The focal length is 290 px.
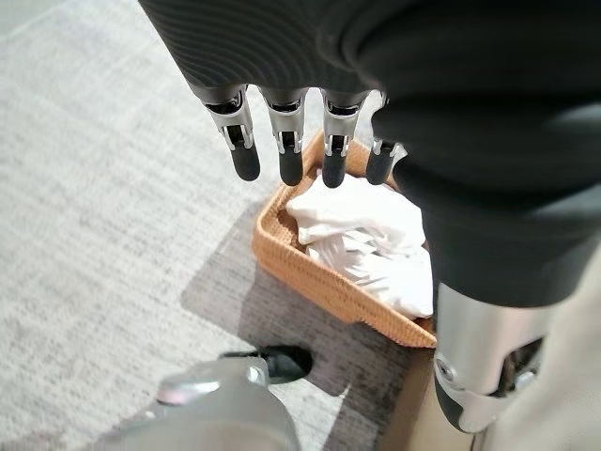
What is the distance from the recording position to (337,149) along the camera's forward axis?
0.501 feet

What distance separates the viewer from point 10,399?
489 millimetres

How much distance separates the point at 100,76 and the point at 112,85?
0.041m

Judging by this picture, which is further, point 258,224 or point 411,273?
point 411,273

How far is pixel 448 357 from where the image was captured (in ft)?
0.254

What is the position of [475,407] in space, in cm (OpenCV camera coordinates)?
(4.6, 4.5, 8.0)

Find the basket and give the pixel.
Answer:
[319,282]

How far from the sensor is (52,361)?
0.523m

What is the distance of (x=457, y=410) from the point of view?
0.273ft

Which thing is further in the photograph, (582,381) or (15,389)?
(15,389)

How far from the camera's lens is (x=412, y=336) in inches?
19.69

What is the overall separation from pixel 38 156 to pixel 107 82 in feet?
0.844

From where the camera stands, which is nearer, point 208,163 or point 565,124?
point 565,124

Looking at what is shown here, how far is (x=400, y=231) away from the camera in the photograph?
0.521 meters

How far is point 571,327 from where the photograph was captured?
1.403 ft

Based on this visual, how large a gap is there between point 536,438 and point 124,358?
25.97 inches

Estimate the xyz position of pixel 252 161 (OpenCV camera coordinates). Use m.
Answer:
(-0.031, -0.046, 0.167)

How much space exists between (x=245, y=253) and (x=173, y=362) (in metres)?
0.261
